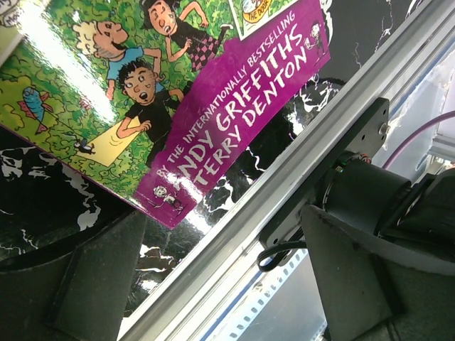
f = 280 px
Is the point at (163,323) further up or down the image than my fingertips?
down
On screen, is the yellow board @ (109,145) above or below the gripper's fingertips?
above
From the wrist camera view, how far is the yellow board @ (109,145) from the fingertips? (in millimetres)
70
